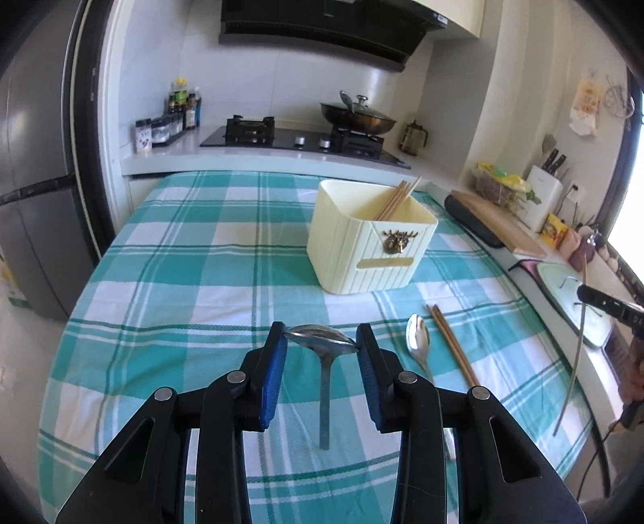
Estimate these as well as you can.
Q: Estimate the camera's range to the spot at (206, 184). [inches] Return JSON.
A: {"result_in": 22.3}
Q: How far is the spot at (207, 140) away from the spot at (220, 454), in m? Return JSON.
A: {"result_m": 0.898}
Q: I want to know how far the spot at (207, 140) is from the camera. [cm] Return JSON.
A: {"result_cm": 71.3}
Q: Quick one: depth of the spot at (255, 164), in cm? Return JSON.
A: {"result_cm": 64.8}
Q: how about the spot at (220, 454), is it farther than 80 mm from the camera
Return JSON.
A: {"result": false}
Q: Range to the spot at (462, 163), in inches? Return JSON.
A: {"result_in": 34.1}
